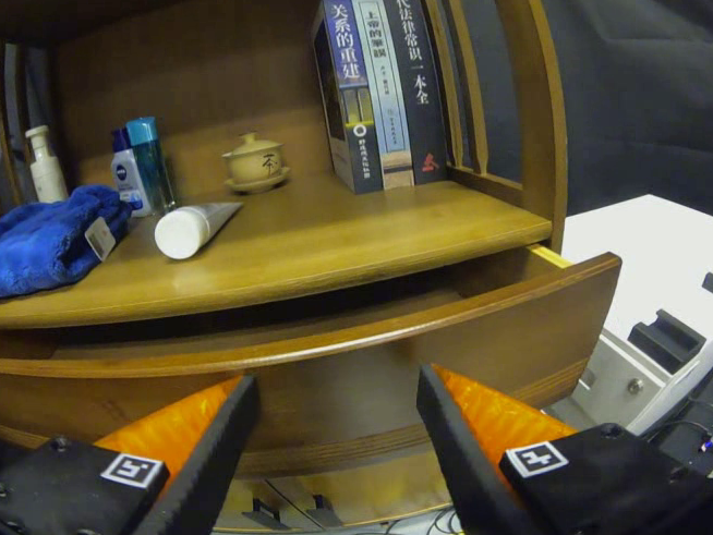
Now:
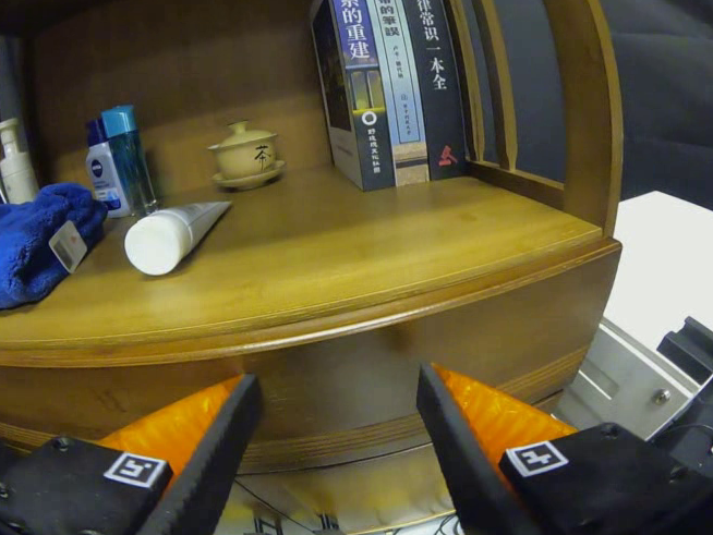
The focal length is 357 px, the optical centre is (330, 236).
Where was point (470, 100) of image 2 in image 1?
[450, 112]
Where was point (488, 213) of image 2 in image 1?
[453, 210]
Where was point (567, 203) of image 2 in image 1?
[525, 201]
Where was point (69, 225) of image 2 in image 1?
[100, 220]
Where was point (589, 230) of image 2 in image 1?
[539, 223]
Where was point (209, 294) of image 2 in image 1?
[223, 272]
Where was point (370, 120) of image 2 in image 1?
[360, 132]
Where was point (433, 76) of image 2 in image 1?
[416, 92]
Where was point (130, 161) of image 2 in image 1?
[152, 167]
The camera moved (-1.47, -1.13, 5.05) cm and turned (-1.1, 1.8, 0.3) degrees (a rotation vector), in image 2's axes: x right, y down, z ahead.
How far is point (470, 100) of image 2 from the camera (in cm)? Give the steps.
Same point in image 1: (450, 112)
Lens distortion: too large to triangulate
Depth by eye ≈ 28.3 cm
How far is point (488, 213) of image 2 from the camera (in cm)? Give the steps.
Same point in image 1: (453, 210)
Lens distortion: too large to triangulate
Depth by eye ≈ 22.6 cm
